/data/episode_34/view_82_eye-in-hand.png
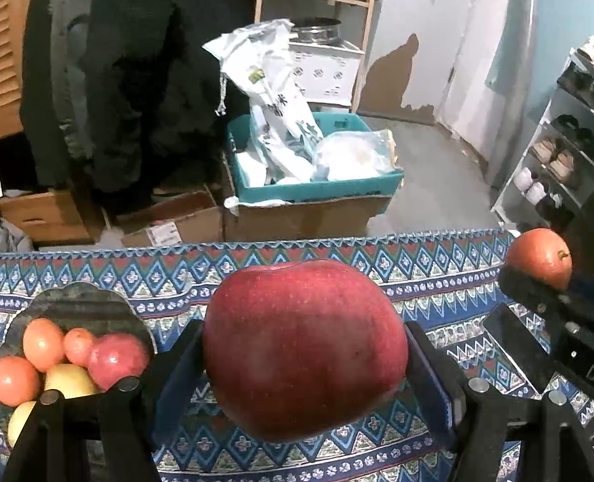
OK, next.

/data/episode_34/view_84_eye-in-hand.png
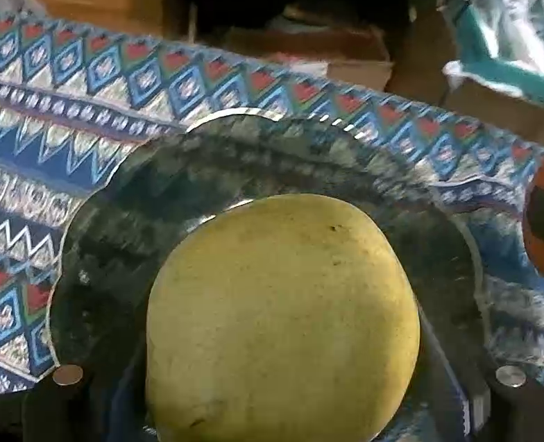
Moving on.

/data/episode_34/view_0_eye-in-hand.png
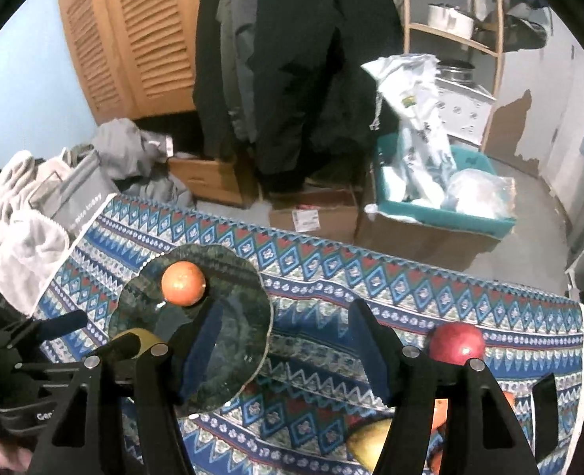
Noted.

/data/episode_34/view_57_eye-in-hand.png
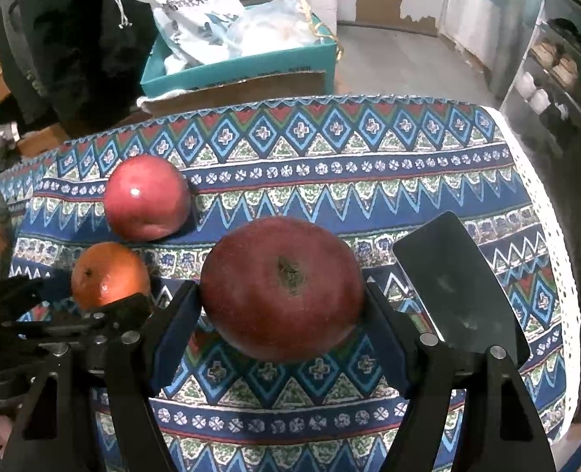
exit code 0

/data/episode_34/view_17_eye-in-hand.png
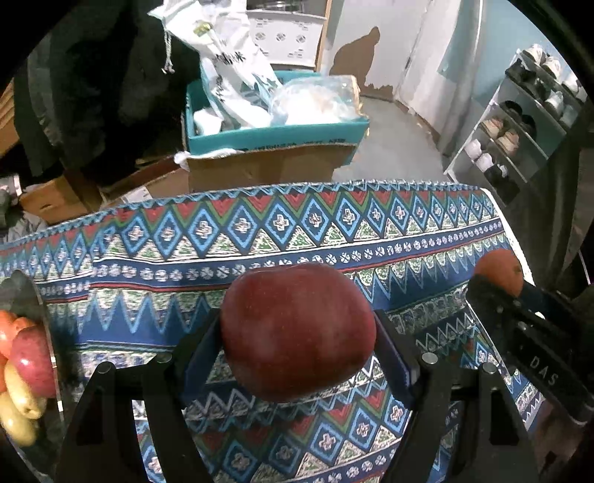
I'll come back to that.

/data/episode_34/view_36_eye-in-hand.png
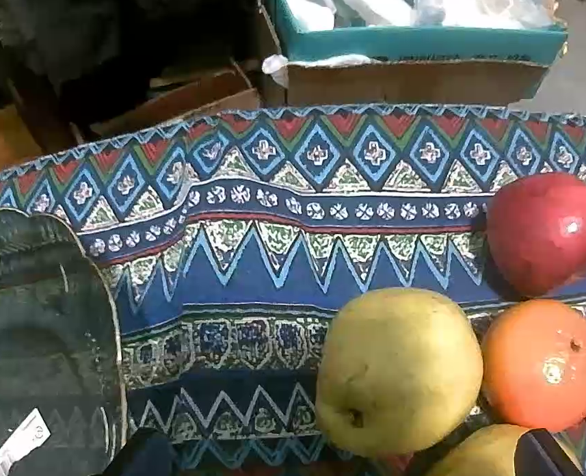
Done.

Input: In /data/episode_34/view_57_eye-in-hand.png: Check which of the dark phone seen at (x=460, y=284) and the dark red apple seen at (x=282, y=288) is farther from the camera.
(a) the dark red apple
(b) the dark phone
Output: (b) the dark phone
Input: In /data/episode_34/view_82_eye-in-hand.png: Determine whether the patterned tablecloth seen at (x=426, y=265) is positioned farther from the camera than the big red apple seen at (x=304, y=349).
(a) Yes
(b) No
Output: (a) Yes
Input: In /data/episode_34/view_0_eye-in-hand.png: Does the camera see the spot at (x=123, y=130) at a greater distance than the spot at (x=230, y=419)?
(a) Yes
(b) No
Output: (a) Yes
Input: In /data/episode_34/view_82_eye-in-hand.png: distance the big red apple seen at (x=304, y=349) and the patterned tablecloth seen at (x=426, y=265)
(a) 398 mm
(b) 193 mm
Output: (a) 398 mm
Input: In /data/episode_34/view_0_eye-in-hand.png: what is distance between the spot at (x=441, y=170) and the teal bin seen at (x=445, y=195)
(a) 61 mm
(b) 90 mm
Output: (a) 61 mm
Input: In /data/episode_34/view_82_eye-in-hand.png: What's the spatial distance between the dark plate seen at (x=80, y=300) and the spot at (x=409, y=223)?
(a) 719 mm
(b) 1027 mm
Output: (b) 1027 mm
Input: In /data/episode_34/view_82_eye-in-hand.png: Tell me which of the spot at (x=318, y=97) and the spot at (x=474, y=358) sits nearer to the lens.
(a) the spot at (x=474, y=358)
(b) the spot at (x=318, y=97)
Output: (a) the spot at (x=474, y=358)
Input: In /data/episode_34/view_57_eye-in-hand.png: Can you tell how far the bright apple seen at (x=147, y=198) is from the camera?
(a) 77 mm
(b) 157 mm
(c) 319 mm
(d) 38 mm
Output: (b) 157 mm
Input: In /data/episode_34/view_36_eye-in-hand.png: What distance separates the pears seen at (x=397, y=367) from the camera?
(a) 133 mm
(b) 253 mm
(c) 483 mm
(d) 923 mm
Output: (a) 133 mm
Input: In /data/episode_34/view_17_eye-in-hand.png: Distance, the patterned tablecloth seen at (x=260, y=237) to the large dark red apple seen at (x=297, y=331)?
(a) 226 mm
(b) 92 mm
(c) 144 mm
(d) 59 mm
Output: (c) 144 mm
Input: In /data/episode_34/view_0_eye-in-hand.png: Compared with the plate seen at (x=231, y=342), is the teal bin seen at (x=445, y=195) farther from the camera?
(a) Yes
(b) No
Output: (a) Yes
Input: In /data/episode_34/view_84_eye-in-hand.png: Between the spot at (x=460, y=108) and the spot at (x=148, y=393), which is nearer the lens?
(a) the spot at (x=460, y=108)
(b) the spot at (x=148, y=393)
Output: (b) the spot at (x=148, y=393)
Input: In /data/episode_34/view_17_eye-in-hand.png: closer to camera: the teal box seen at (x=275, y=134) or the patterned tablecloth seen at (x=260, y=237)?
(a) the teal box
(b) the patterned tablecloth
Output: (b) the patterned tablecloth
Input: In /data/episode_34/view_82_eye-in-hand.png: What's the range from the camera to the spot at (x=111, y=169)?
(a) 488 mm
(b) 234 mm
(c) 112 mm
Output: (a) 488 mm
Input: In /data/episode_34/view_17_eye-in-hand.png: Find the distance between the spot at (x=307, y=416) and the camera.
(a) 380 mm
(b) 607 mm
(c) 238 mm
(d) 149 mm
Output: (d) 149 mm
